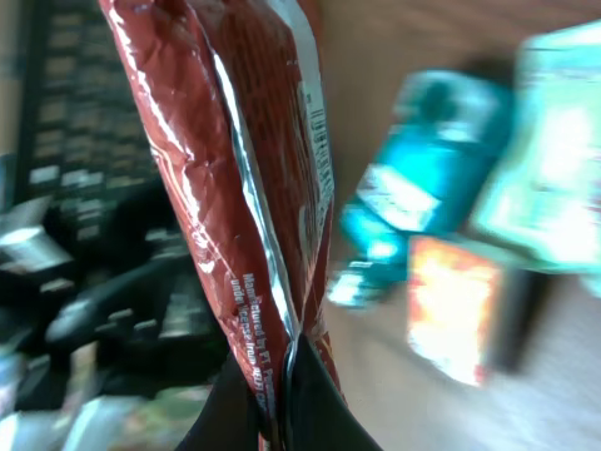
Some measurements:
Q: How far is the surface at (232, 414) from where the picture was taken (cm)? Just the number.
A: 6
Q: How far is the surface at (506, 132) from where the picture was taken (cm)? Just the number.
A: 23
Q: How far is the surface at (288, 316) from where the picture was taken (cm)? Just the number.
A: 7
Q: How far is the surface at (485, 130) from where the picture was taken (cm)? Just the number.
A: 23
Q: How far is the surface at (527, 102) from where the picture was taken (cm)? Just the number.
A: 23
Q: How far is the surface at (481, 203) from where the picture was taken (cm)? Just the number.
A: 25
